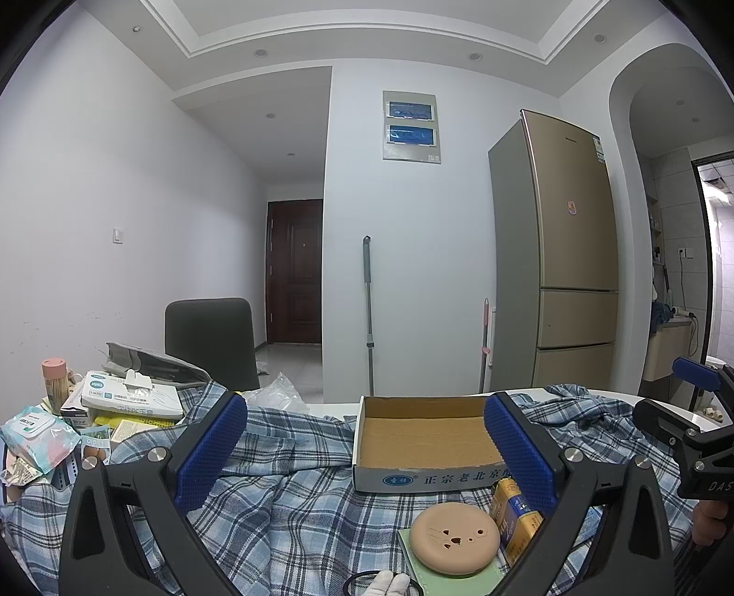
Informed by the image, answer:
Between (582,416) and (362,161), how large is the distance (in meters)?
1.503

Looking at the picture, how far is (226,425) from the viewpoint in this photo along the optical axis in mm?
87

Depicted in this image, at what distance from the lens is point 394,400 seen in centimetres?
43.1

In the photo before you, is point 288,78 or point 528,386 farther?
point 288,78

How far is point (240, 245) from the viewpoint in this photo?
3.164 metres

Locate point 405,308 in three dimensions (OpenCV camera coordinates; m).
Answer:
(0.202, 0.055, 1.478)

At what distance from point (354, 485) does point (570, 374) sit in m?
1.193

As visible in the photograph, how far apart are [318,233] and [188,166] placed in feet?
7.644

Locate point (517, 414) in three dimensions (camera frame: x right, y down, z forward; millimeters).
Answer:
(54, 42, 86)

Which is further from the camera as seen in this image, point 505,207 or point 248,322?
point 505,207

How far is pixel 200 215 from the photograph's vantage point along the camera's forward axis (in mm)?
2206

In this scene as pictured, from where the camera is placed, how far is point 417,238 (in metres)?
1.466

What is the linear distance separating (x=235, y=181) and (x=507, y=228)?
2.897 metres

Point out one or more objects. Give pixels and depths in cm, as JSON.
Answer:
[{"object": "empty cardboard box", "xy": [424, 436], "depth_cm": 37.8}, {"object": "gold fridge", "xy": [556, 258], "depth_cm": 97.9}, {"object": "mop", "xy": [368, 313], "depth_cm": 146.5}, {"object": "round tan puff", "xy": [454, 538], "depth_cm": 16.3}, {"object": "blue plaid cloth", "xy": [292, 489], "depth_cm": 25.3}, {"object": "yellow pack", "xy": [515, 515], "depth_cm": 15.4}]

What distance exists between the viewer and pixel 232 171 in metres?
2.732

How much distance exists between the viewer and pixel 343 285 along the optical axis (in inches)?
57.93

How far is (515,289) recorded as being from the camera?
4.094 feet

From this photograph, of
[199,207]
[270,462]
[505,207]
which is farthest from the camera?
[199,207]
